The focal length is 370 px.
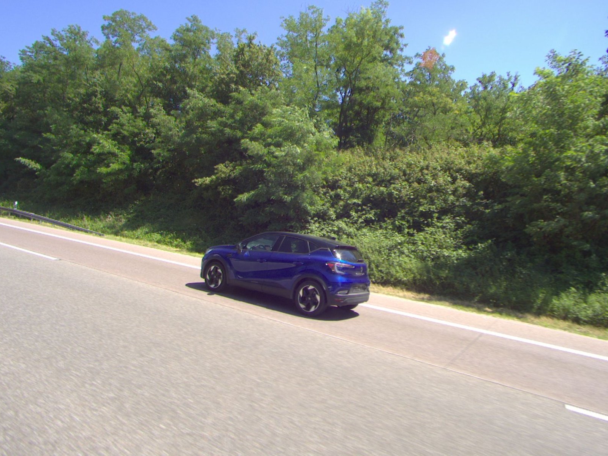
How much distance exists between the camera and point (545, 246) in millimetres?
15122

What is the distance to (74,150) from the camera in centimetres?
3395

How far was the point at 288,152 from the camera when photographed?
18.9m

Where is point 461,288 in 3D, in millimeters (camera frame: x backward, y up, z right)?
(-13435, -2149, 5772)

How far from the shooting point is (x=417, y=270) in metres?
14.7

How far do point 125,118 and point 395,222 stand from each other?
23.3 metres

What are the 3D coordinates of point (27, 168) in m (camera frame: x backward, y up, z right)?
(-41.38, 6.02, -29.30)

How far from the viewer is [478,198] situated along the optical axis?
17.7 m

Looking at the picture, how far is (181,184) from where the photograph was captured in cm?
3010

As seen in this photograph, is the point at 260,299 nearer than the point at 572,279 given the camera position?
Yes

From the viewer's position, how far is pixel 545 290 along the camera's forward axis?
41.7 feet

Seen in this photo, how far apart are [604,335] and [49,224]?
32.1 m

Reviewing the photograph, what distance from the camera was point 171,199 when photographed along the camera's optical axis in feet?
97.5

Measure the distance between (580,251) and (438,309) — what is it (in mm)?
7631

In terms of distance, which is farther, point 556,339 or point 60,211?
point 60,211

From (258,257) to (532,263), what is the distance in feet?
36.3

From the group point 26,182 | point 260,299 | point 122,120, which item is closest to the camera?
point 260,299

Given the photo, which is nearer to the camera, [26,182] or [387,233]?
[387,233]

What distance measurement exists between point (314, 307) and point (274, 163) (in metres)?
12.8

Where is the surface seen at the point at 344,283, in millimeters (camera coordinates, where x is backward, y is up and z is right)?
(-6922, -997, 766)

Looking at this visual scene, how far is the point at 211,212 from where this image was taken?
25801mm

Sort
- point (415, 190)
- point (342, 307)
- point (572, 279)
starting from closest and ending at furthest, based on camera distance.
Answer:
point (342, 307), point (572, 279), point (415, 190)

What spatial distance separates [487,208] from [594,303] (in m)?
7.05
